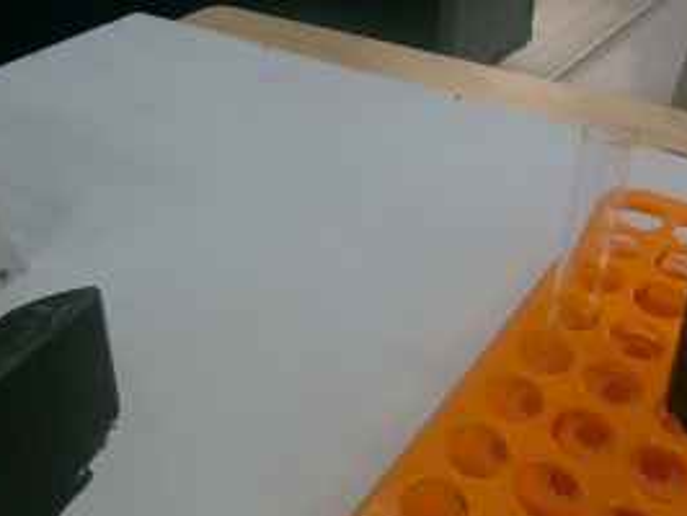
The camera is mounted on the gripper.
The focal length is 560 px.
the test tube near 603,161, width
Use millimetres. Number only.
14

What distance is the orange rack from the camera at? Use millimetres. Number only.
153

